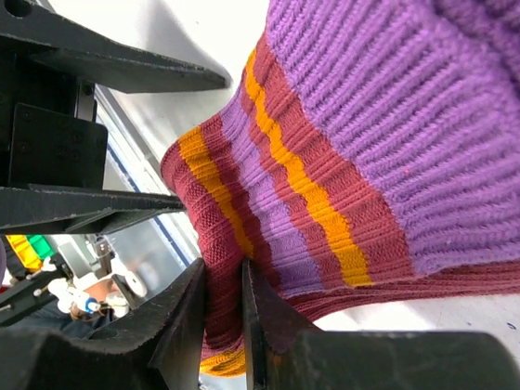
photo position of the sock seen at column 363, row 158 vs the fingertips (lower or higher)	higher
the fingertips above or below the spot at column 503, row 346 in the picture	above
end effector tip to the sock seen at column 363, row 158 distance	0.079 metres
